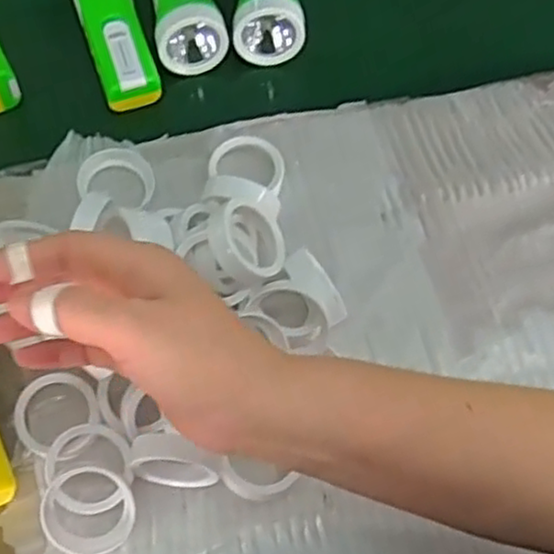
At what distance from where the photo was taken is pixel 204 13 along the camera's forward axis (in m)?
0.52

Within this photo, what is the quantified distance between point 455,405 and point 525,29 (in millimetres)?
798

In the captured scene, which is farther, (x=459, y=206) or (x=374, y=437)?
(x=459, y=206)

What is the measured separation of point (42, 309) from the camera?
274 millimetres

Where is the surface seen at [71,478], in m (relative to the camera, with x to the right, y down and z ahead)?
(-0.124, 0.121, 0.400)

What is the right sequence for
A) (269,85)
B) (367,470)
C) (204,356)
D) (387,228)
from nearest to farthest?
1. (204,356)
2. (367,470)
3. (387,228)
4. (269,85)

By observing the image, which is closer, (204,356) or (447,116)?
(204,356)

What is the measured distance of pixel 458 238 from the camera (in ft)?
1.65

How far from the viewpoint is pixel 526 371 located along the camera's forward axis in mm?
472

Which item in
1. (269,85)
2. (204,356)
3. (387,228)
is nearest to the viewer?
(204,356)

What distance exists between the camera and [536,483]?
0.30 meters

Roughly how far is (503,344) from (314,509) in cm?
17.0

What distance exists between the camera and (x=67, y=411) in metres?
0.43

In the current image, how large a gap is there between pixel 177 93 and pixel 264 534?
1.150ft

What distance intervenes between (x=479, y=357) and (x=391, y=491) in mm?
186

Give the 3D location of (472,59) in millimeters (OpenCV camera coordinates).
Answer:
(258, -288, 1005)

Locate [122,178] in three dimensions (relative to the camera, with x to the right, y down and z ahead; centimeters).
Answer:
(-11.0, -7.0, 49.3)

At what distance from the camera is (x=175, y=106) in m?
0.57

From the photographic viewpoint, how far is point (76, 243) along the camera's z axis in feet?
1.00

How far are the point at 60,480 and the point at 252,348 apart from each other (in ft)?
0.59

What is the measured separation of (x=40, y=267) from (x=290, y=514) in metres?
0.21

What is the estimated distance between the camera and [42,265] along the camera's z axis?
30.9 cm

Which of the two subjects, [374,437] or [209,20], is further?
[209,20]
